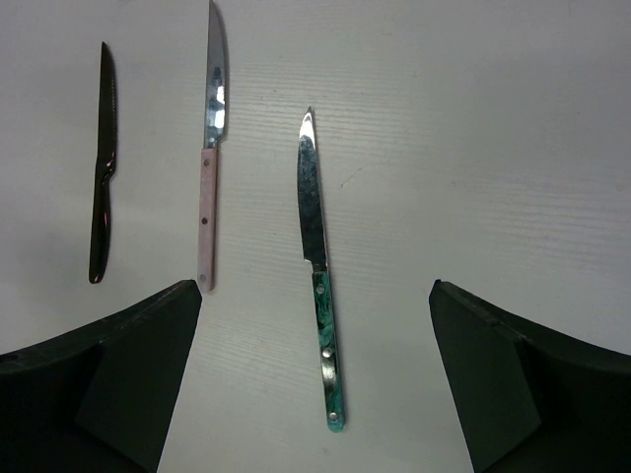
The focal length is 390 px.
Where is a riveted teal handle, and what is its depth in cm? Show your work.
Position in the image: (329, 359)
Endpoints: (320, 271), (337, 430)
Size in the image = sqrt((337 - 320)^2 + (430 - 271)^2) = 160 px
Real size: about 11.5 cm
Distance from the camera = focal length * real size / size in the image = 390 * 11.5 / 160 = 28.0 cm
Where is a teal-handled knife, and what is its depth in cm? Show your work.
Position in the image: (310, 202)
Endpoints: (301, 122), (334, 431)
Size in the image = sqrt((334 - 301)^2 + (431 - 122)^2) = 311 px
Real size: about 22.4 cm
Distance from the camera = focal length * real size / size in the image = 390 * 22.4 / 311 = 28.1 cm
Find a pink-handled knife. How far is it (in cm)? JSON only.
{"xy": [215, 69], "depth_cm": 30.7}
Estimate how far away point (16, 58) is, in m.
0.38
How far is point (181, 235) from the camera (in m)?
0.32
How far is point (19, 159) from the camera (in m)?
0.38
